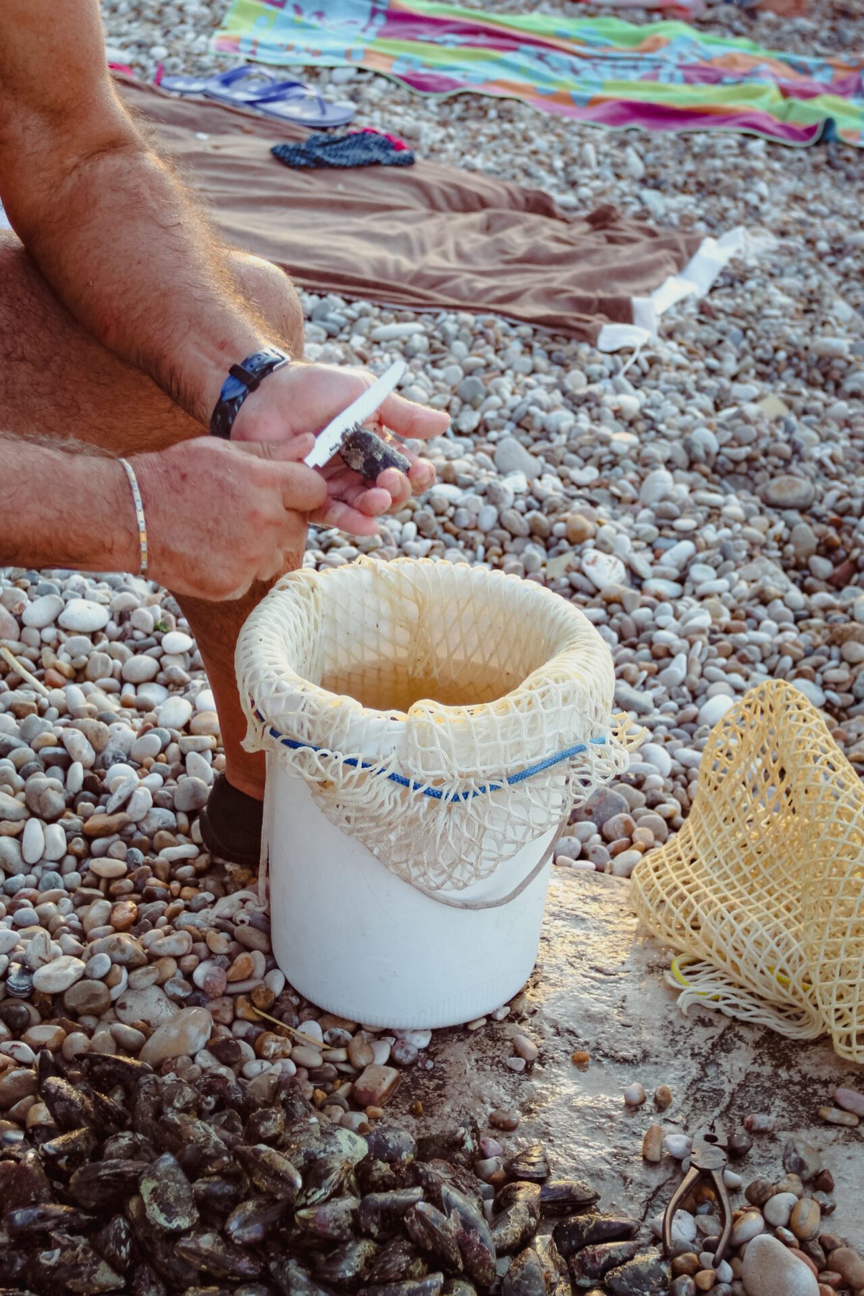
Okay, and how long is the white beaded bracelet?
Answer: about 6.5 centimetres
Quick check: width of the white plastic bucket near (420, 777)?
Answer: about 21.2 centimetres
